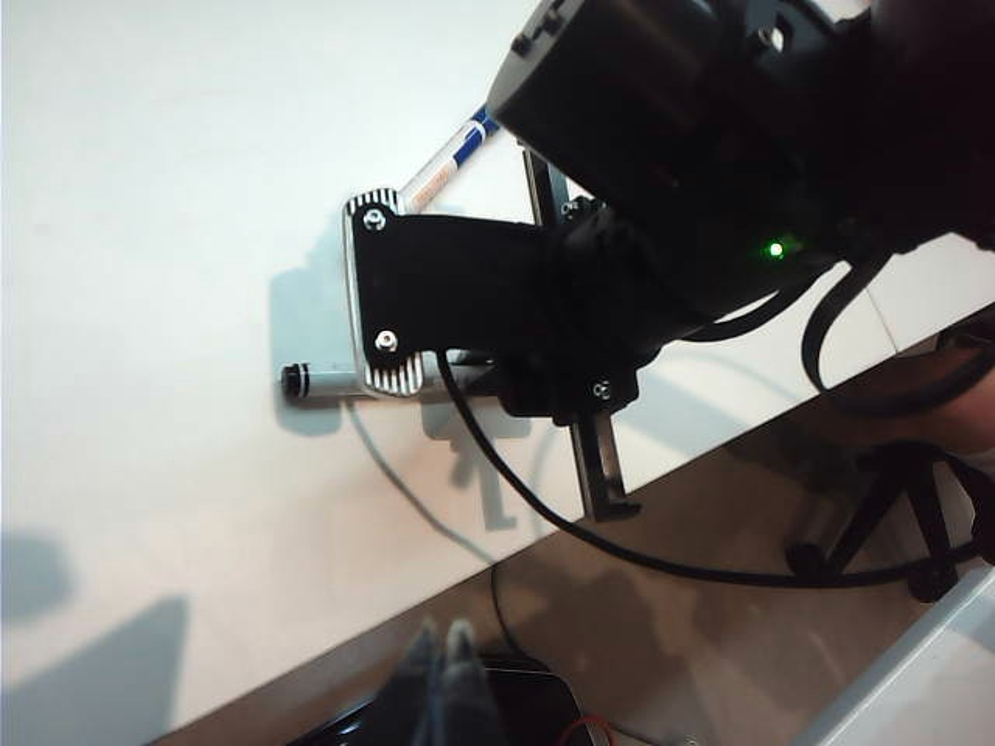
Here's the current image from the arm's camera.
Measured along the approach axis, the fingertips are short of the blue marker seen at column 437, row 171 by 34.0 centimeters.
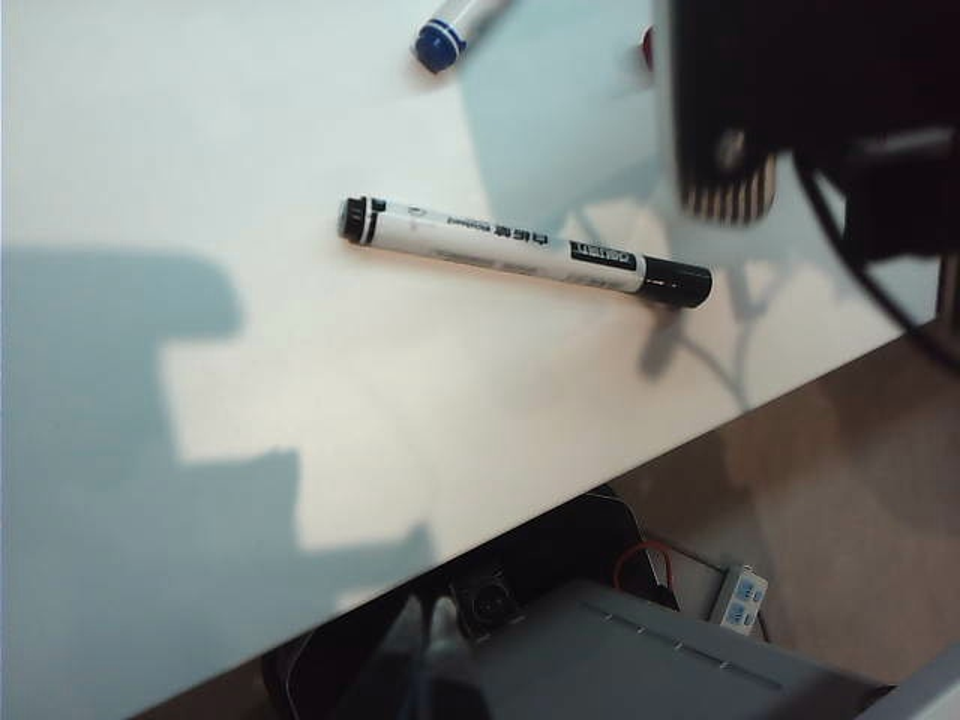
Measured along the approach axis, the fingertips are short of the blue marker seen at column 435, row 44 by 19.2 centimeters.
